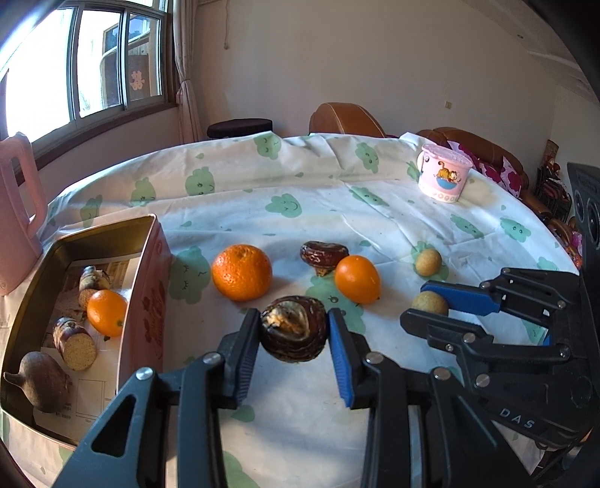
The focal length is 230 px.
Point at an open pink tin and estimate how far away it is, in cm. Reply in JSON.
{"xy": [144, 285], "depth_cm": 13.2}
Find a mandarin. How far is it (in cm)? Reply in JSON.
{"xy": [242, 272], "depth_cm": 15.7}
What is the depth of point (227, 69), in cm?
167.6
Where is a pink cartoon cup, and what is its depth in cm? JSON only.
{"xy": [444, 173], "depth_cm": 30.5}
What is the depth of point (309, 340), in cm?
10.3
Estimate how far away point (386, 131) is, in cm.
211.8
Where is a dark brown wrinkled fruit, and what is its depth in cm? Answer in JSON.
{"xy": [294, 334], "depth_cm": 10.2}
